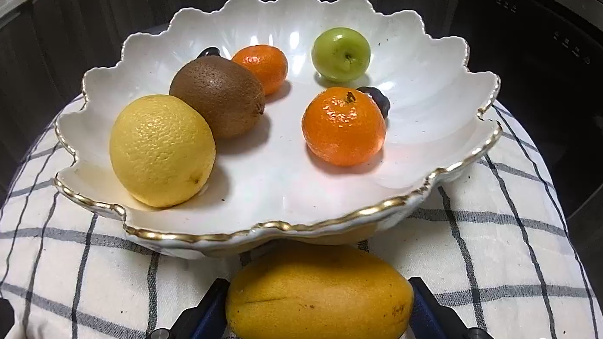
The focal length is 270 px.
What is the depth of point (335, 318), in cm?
8.6
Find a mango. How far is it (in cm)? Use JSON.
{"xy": [320, 307], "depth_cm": 8.7}
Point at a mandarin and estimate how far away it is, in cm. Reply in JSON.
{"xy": [343, 125], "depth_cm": 13.2}
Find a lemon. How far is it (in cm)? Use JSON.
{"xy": [162, 150], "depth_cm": 9.7}
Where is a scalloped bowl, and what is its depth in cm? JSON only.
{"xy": [442, 55], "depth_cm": 16.3}
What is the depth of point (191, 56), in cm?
20.3
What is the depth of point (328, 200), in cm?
14.1
